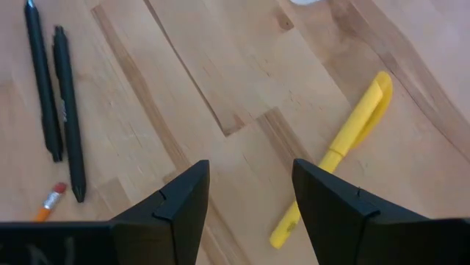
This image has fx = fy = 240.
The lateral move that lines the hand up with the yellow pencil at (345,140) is 63 millimetres right.
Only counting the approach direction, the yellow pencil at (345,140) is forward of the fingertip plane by 51 millimetres.
